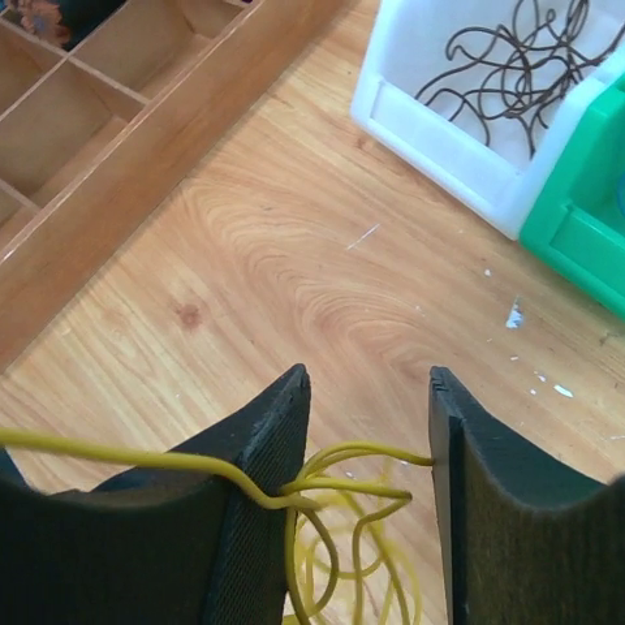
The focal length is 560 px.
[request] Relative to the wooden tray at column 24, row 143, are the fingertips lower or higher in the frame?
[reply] lower
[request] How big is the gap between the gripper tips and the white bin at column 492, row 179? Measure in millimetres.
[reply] 146 millimetres
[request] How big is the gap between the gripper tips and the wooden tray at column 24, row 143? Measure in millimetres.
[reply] 321 millimetres
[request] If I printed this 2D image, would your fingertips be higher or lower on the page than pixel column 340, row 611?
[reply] higher
